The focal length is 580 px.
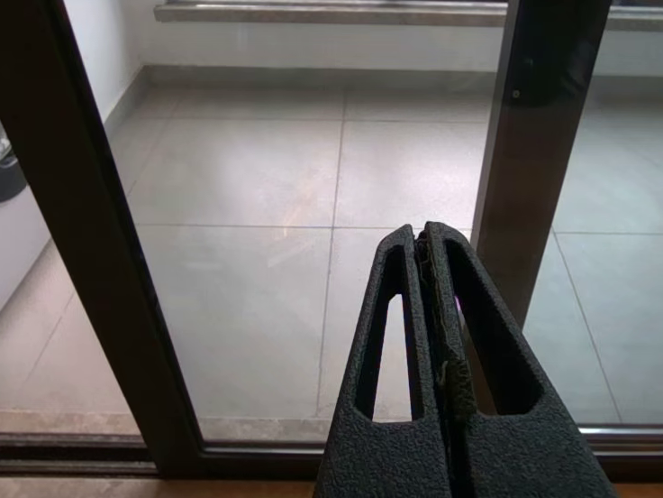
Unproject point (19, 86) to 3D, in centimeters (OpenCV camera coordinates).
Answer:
(-28.5, -14.8, 55.2)

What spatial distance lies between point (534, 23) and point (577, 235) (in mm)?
275

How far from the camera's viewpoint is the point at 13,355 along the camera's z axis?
128.1 cm

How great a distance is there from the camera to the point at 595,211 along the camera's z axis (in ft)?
2.108

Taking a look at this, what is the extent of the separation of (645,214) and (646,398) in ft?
1.320

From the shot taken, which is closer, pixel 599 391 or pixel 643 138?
pixel 643 138

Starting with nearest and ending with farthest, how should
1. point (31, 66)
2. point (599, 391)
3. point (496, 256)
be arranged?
point (31, 66) → point (496, 256) → point (599, 391)

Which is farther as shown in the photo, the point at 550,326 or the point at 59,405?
the point at 59,405

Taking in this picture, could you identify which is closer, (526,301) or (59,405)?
(526,301)

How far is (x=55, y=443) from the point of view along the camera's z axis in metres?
1.078

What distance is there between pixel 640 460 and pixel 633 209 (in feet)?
1.875

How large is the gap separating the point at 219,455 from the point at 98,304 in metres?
0.408

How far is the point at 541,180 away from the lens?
617mm

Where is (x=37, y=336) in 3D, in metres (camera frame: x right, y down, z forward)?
(-0.648, 0.194, 1.317)

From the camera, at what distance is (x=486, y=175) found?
2.064 feet

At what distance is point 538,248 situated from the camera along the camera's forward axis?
68.2 cm

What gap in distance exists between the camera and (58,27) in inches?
20.67

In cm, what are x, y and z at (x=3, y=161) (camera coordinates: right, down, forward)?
(-70.6, -18.6, 129.8)

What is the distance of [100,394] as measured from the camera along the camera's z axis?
1.203 metres

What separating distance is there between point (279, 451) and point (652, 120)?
776 mm

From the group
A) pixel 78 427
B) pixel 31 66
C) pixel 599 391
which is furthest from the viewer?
pixel 78 427

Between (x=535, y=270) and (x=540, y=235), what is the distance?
5.6 centimetres

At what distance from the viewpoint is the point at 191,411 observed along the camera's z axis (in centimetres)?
90.2
